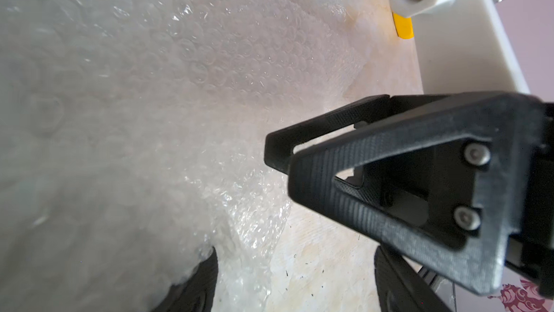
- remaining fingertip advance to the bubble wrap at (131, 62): 10cm
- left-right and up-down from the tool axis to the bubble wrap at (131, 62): 11cm to the left; 5cm up
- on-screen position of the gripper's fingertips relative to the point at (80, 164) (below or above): below
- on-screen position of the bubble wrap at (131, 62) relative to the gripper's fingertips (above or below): above
